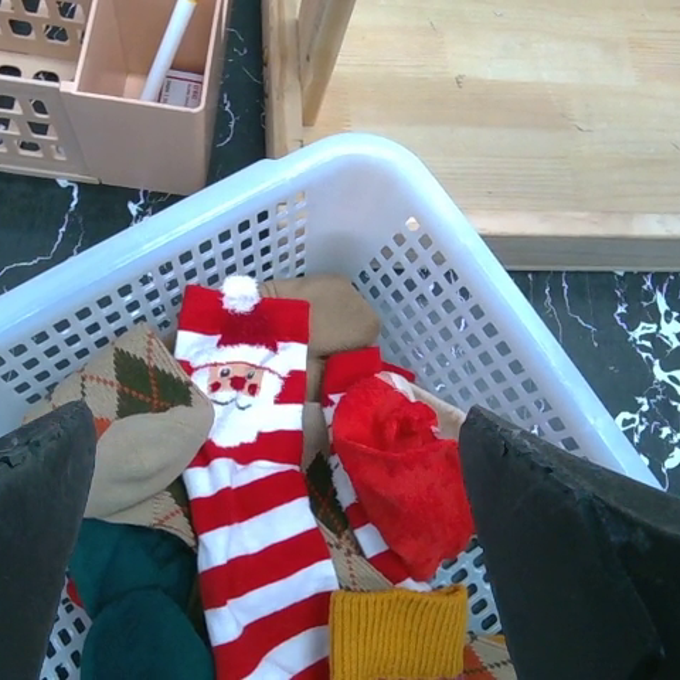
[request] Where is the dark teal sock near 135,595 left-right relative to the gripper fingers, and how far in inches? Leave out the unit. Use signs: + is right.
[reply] -2.4
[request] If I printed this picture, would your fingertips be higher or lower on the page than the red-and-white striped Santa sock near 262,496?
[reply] Higher
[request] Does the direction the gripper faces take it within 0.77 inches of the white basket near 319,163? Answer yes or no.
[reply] No
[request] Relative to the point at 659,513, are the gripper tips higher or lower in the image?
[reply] Higher
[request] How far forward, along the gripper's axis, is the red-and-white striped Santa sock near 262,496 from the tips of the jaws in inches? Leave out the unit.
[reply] 1.8
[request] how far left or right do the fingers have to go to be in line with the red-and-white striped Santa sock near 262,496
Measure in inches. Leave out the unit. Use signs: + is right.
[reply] -0.3
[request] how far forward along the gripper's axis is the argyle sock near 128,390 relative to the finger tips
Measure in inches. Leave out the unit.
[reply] 3.0
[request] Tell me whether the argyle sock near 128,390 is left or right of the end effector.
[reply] left
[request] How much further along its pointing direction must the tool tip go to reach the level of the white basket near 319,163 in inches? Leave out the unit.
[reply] 6.3
